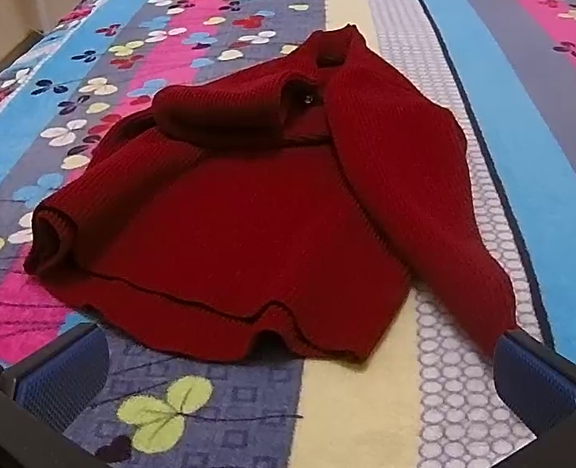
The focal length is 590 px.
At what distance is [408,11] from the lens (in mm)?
1082

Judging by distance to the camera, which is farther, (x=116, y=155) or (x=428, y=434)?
(x=116, y=155)

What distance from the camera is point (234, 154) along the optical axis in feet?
2.266

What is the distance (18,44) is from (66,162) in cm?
187.6

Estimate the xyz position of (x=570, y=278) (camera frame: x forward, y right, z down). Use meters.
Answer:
(0.508, 0.261, 0.044)

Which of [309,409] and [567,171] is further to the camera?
[567,171]

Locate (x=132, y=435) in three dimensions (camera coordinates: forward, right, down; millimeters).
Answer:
(426, -118, 155)

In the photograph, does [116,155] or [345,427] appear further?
[116,155]

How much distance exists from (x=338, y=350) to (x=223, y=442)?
4.55 inches

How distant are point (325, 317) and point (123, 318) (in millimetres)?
176

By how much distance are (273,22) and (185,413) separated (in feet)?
2.731

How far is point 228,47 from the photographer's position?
0.993 meters

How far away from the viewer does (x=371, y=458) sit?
1.313ft

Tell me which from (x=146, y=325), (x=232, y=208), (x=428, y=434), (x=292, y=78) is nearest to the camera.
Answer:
(x=428, y=434)

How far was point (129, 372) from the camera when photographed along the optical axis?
0.472 metres

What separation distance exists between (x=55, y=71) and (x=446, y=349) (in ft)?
2.759

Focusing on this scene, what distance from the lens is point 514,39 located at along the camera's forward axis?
0.960 meters

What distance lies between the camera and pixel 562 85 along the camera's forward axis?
81.8 cm

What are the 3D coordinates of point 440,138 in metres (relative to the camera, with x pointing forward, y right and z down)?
(0.636, 0.168, -0.104)

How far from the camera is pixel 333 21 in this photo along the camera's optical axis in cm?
106.0

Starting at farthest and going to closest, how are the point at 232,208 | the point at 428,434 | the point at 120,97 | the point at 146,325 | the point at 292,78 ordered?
the point at 120,97
the point at 292,78
the point at 232,208
the point at 146,325
the point at 428,434

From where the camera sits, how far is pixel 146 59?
989mm

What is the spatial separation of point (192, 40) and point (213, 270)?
2.077 feet
